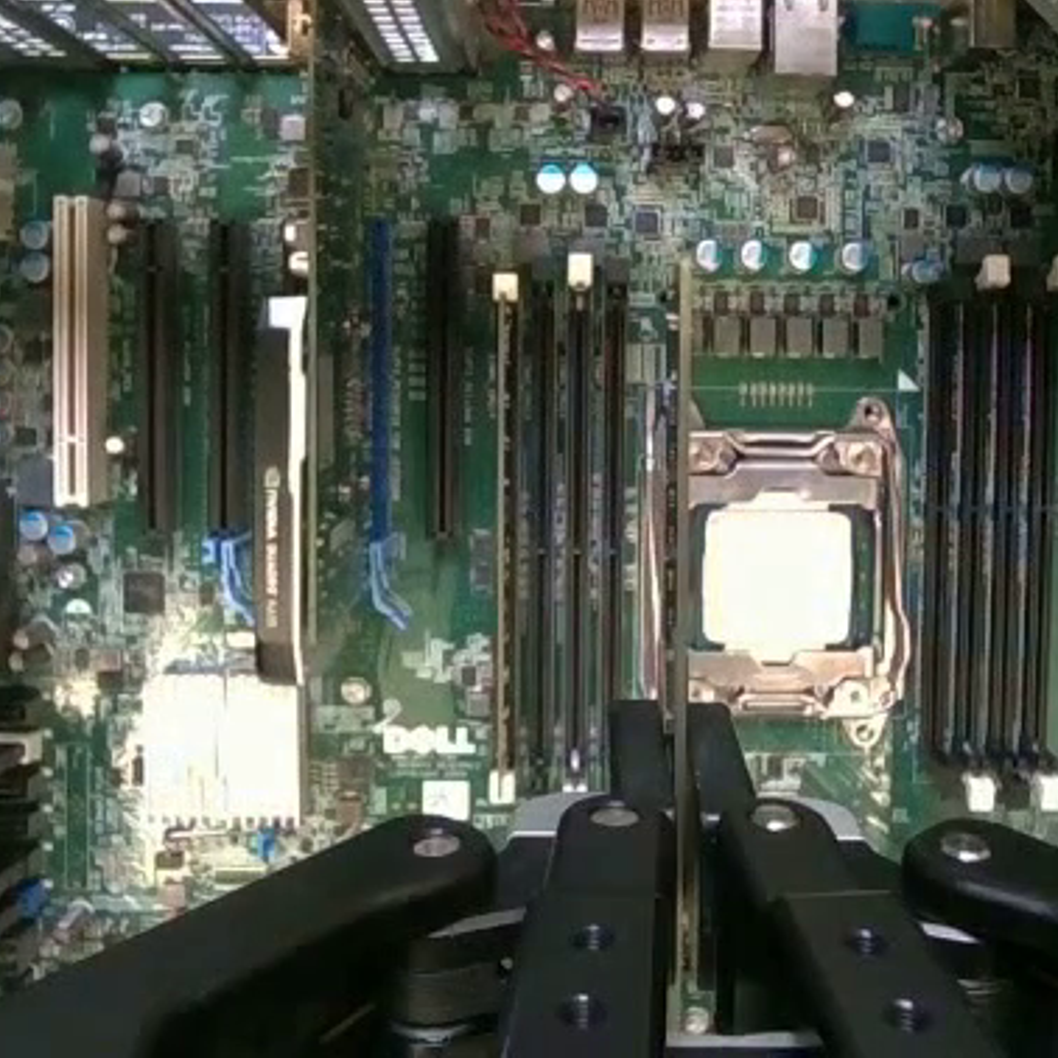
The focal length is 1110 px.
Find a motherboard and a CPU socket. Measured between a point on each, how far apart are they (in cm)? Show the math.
Motherboard: pixel (429, 415), depth ≈ 31.5 cm
CPU socket: pixel (801, 636), depth ≈ 31.7 cm
Offset in the image plane ≈ 12.4 cm
Depth offset = 31.7 − 31.5 = 0.2 cm
Straight-line distance = √(offset in the image plane² + depth offset²) = √(12.4² + 0.2²) = 12.4 cm
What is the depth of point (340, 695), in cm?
32.2
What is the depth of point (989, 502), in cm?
32.3
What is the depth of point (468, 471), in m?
0.321
